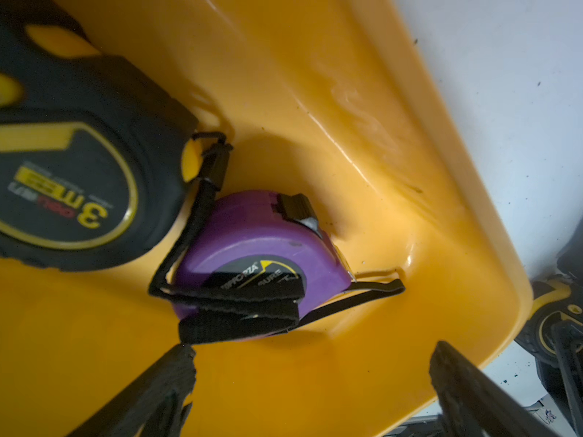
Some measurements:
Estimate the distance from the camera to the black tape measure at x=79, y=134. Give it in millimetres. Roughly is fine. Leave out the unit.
60

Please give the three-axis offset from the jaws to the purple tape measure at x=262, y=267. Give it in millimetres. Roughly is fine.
left 20, up 26, forward 16

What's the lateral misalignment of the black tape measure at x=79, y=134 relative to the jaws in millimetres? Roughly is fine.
left 58

